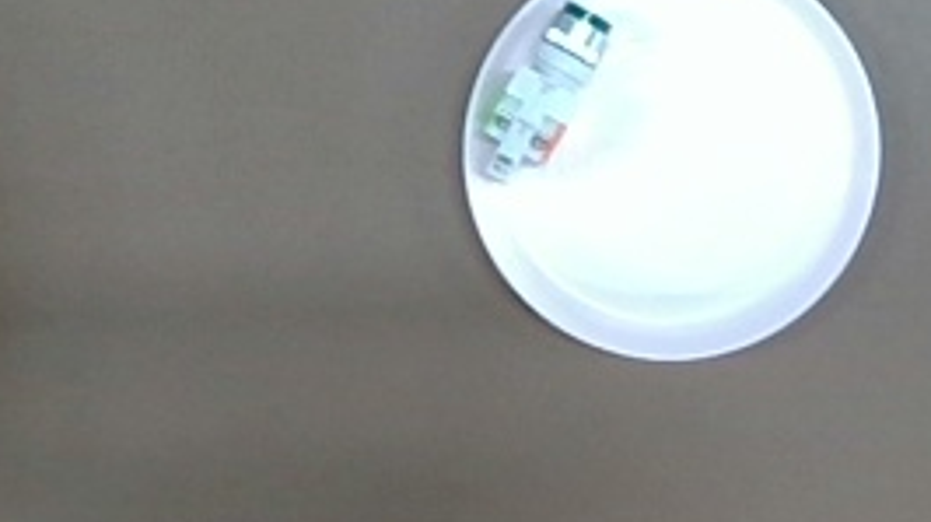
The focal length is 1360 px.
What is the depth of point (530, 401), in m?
0.64
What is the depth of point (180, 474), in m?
0.65
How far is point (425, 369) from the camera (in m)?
0.64
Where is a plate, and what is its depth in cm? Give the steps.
Position in the image: (694, 218)
Edges: (463, 152), (880, 152)
Apparent size = 880 − 463 = 417 px
Real size ≈ 18.7 cm
Depth = focal length × real size ÷ apparent size = 1360 × 18.7 ÷ 417 = 61.0 cm
